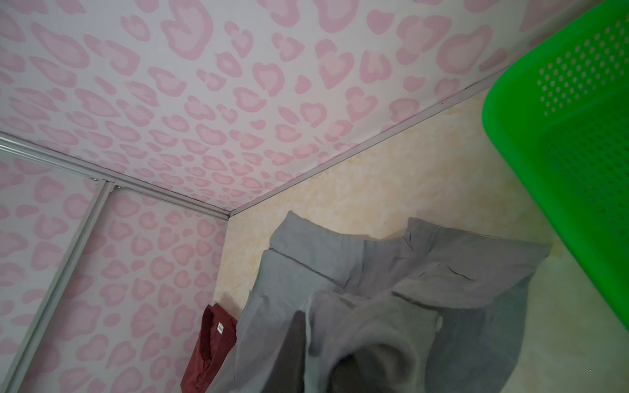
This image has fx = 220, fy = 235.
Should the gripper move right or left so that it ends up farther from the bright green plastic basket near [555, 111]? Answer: left
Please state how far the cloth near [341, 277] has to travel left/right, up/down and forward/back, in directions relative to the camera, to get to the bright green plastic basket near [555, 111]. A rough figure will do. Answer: right 240 millimetres, up 245 millimetres, back 159 millimetres
